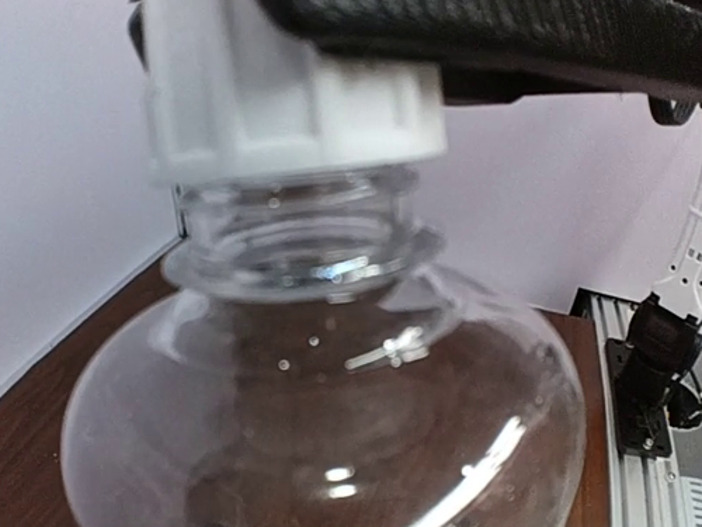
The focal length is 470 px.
1. Would you say the surface at <673, 345> or the surface at <610, 97> is farther from the camera? Tell me briefly.
Farther: the surface at <610, 97>
2. Judge whether the surface at <169, 211> lies more than 30 centimetres away from the camera. Yes or no?
yes
3. How far off is the surface at <45, 264> from whoever took this picture? Roughly is fine. Tell me briefly.
It's 56 centimetres away.
4. checking depth order, the surface at <4, 423> or the surface at <685, 382> nearer the camera? Tell me briefly.
Going with the surface at <4, 423>.
5. I'd like to know the distance between the surface at <685, 382> and the surface at <4, 423>. Roughly is fine. Tell me briefly.
Around 86 centimetres, point to point.
6. What is the distance between the camera and the surface at <9, 0>? Roughly is fine. Tell me briefly.
41 centimetres, roughly.
